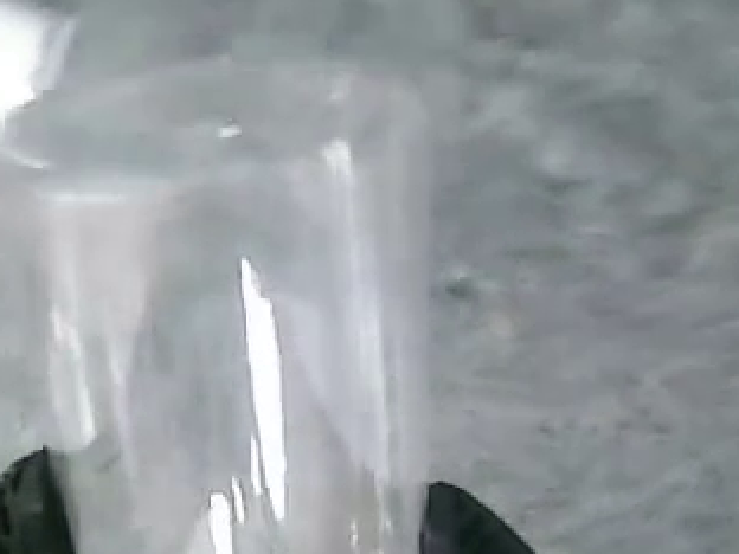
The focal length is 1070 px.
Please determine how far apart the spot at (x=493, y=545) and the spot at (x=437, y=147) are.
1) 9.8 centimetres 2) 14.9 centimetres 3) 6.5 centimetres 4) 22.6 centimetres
3

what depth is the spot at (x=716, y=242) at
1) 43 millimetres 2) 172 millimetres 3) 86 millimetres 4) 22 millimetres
2

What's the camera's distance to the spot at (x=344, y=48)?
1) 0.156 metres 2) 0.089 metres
1

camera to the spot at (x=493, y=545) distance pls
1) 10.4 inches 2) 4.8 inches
2

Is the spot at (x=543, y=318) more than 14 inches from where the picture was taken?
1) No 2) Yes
1

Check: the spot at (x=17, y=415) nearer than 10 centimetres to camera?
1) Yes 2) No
2

